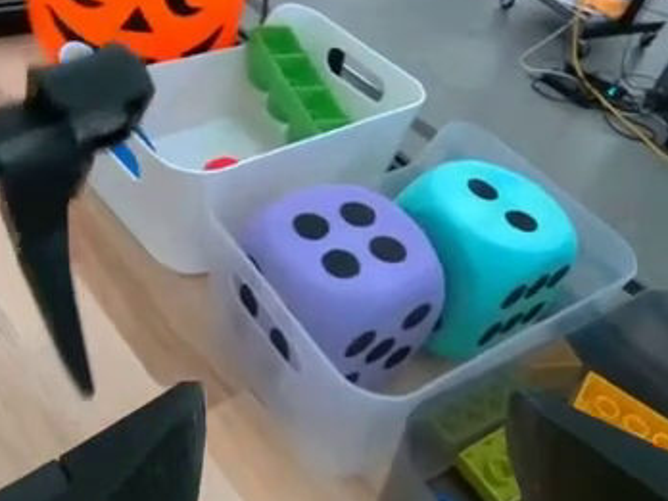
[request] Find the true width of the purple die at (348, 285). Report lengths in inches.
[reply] Around 3.8 in, I'd say.
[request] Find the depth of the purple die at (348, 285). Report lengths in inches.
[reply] Close to 10.4 in.
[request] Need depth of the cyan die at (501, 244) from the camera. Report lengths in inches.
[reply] The depth is 11.8 in.
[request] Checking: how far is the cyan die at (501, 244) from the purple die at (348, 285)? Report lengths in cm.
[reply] About 8.6 cm.
